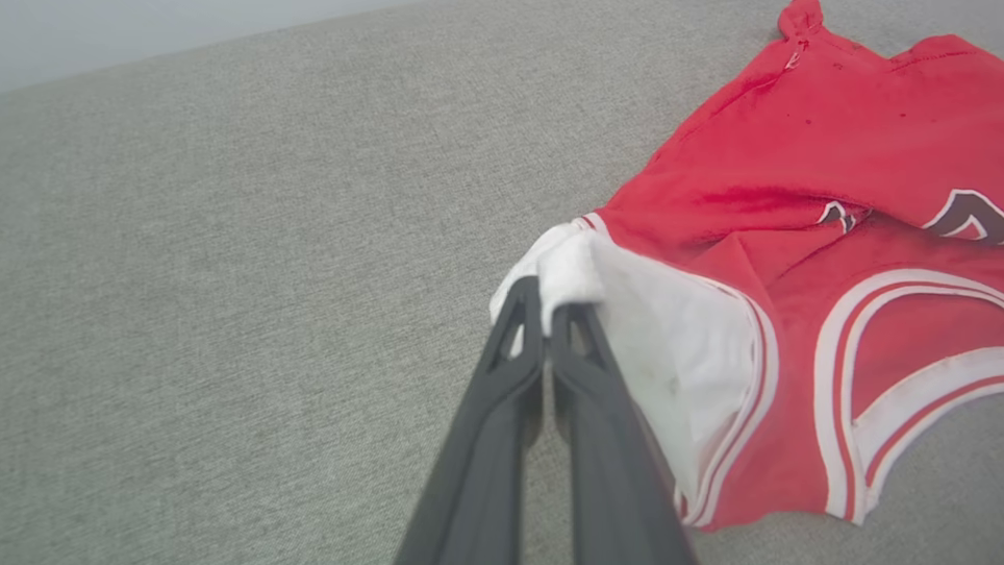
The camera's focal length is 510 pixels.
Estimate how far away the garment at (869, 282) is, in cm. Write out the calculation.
Real size ≈ 20.8 cm
Endpoints: (704, 104), (976, 397)
Size in pixels = √((976 − 704)² + (397 − 104)²) = 400 px
Distance from the camera = focal length × real size ÷ size in pixels = 510 × 20.8 ÷ 400 = 26.5 cm
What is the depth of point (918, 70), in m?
0.337
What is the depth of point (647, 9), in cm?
40.3
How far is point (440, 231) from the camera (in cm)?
25.3
